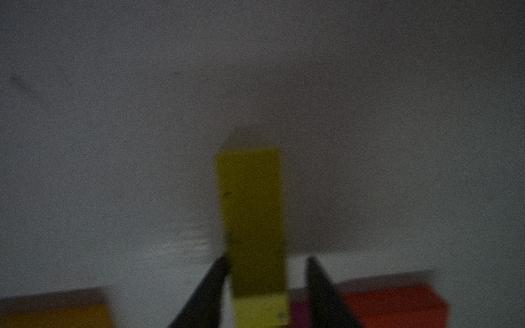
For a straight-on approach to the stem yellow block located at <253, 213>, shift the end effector 0.4 cm to the left and 3.1 cm up.
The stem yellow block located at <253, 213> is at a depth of 8.4 cm.
